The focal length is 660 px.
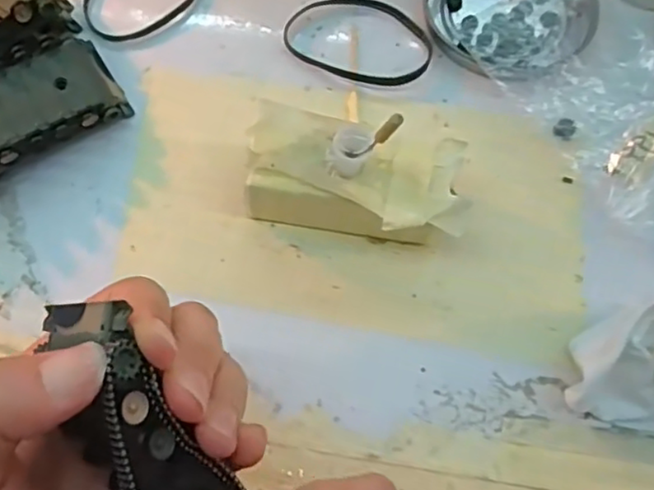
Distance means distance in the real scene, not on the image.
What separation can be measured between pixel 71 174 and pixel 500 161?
19.1cm

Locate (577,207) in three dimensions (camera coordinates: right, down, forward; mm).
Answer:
(105, -16, 293)

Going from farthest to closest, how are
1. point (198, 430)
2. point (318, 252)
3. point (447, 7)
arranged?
point (447, 7) > point (318, 252) > point (198, 430)

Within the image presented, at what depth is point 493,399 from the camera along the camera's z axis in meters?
0.262

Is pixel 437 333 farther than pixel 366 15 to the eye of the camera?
No

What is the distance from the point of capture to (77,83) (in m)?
0.282

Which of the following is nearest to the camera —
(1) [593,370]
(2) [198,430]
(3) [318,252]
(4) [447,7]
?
(2) [198,430]

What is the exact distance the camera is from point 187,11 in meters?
0.322

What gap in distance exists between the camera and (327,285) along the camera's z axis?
0.901ft

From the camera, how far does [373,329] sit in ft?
0.886

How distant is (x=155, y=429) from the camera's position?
16.4cm

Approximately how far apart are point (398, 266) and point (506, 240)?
48 mm

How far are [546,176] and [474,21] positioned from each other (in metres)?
0.084

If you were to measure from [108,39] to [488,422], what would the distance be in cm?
24.3

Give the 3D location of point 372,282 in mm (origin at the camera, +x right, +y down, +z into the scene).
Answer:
(18, 15, 276)

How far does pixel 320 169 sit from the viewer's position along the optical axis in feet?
0.846

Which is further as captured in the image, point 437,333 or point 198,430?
point 437,333

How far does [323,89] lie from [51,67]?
12.3 cm

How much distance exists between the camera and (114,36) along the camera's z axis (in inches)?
12.27

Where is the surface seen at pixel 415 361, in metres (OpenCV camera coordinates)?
(0.034, 0.046, 0.266)

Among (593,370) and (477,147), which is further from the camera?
(477,147)

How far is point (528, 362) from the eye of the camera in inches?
10.58

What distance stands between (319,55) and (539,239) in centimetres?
13.1
